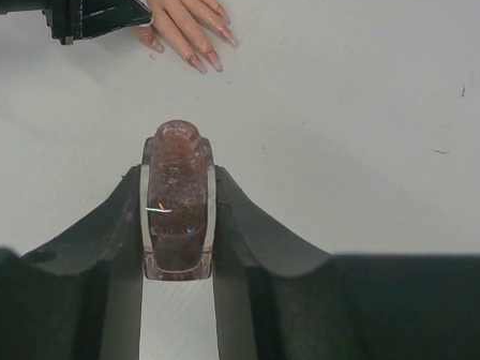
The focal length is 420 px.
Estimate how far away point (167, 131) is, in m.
0.125
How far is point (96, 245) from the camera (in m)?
0.081
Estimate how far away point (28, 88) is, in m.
0.454
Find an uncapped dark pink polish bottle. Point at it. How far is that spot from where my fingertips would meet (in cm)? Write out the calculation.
Where the fingertips would meet: at (179, 176), depth ≈ 14.9 cm
Uncapped dark pink polish bottle: at (180, 201), depth ≈ 11.1 cm
Forward = object depth - fingertip depth = 11.1 - 14.9 = -3.8 cm
Right of the fingertips ≈ 0.1 cm
Down from the fingertips ≈ 0.2 cm
Distance = sqrt(forward^2 + right^2 + down^2) = sqrt((-3.8)^2 + 0.1^2 + 0.2^2) = 3.8 cm
